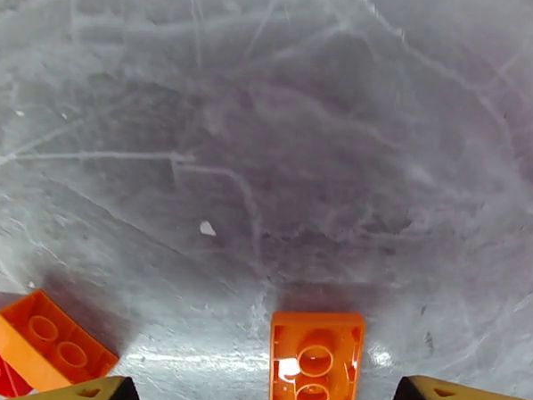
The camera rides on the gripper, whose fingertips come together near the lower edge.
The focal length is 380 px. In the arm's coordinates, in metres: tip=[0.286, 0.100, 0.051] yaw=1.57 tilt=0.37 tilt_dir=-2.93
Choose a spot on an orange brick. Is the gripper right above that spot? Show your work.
Orange brick: pixel (315, 387)
Going straight down, the gripper lands at: (276, 342)
Error right in the image ≈ 0.014 m
Error up in the image ≈ -0.019 m
Image right, in the arm's axes = (cos(yaw), sin(yaw)) = (cos(1.57), sin(1.57)) = (0.001, 1.000)
Image up, in the arm's axes = (-sin(yaw), cos(yaw)) = (-1.000, 0.001)
Move = error right × image right + error up × image up = 0.014 × (0.001, 1.000) + (-0.019) × (-1.000, 0.001) = (0.019, 0.014) m
Target = tip + move = (0.286, 0.100) + (0.019, 0.014) = (0.305, 0.114) m
Distance to move = √(0.019² + 0.014²) = 0.024 m
Lined up (within 0.02 m)? 0.024 ≥ 0.02, so no
